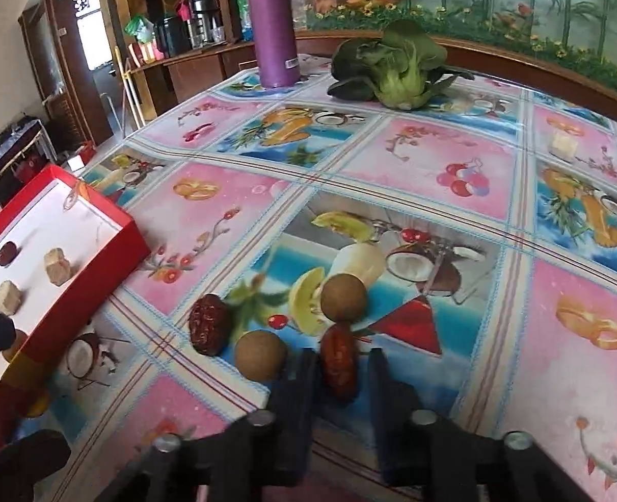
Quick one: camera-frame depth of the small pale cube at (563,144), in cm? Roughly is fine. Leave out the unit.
22
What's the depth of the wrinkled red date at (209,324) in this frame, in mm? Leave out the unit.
135
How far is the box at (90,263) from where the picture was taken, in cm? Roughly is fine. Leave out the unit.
15
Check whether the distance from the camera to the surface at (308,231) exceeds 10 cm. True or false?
true
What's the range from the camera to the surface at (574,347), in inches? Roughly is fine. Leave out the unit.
4
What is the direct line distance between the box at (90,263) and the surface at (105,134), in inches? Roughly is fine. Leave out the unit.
151
